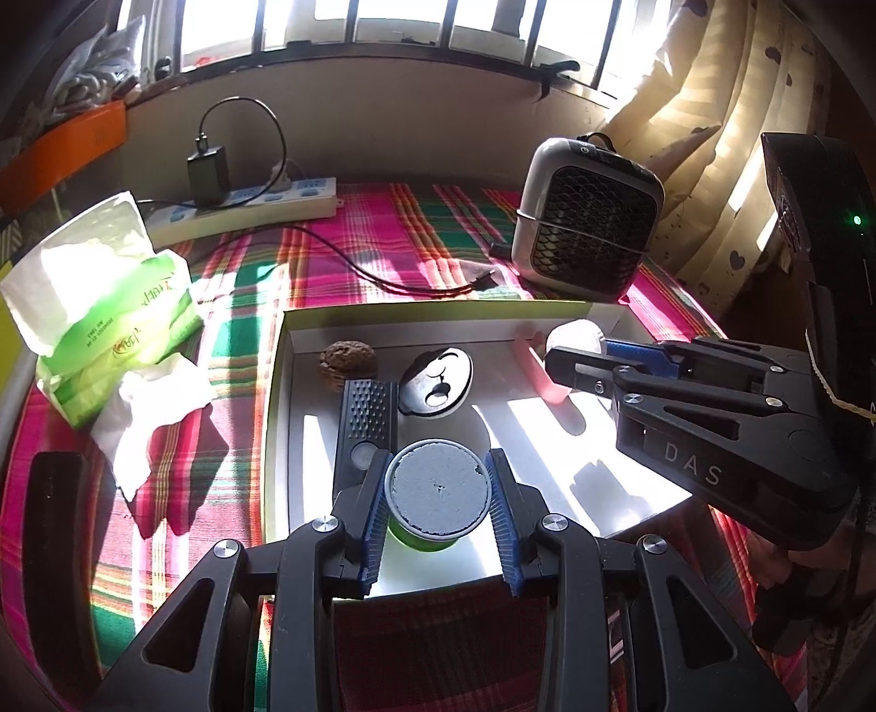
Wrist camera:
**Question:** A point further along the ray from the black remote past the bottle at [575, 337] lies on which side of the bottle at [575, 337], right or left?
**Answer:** right

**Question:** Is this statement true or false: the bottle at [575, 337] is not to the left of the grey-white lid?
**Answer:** true

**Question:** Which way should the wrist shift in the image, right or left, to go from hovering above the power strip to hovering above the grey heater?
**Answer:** right

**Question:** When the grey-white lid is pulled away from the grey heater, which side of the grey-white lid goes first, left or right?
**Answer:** left

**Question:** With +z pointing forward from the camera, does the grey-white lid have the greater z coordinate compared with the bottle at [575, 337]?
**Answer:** no

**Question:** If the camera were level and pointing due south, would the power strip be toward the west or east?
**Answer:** east

